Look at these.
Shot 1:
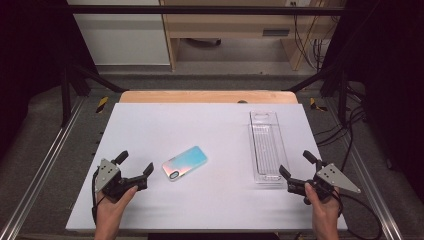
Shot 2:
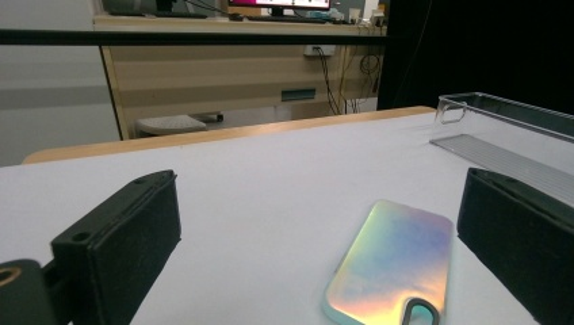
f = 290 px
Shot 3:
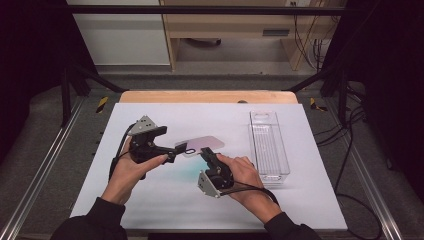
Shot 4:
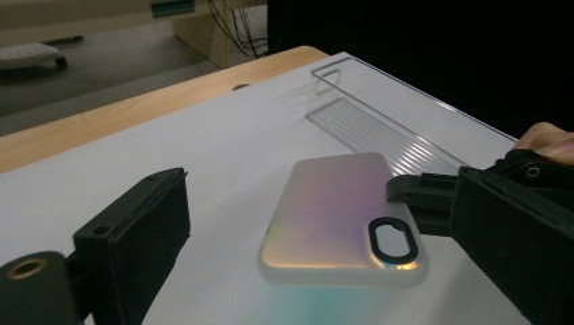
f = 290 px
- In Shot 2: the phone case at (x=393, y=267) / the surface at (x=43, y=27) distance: 135cm
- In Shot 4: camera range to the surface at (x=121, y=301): 6cm
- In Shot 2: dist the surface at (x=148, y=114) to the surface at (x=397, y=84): 118cm
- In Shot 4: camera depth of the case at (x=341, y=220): 16cm
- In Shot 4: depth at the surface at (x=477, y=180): 8cm
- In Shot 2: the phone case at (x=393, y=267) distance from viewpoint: 23cm
